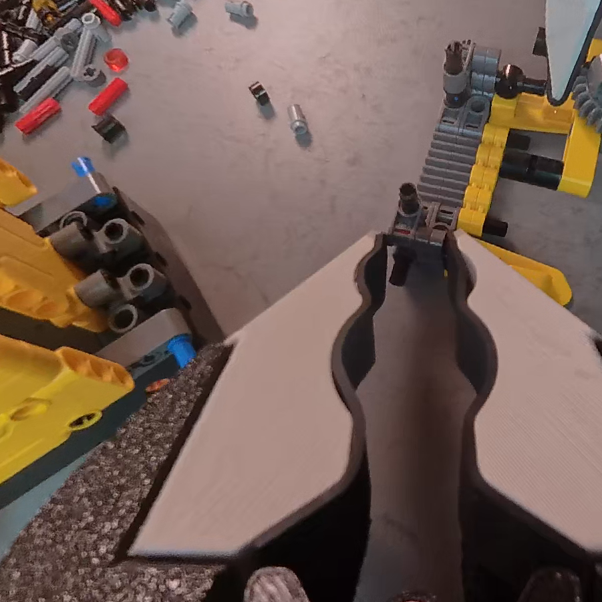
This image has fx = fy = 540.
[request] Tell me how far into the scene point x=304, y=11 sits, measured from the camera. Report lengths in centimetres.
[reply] Around 21.0 cm.
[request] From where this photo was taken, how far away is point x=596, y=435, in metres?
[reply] 0.070 m, roughly.
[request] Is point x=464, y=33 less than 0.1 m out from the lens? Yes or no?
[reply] no
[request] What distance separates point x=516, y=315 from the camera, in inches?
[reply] Roughly 3.8 in.
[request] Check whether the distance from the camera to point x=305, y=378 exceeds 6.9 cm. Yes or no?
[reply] yes
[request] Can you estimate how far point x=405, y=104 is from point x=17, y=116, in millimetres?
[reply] 144 mm
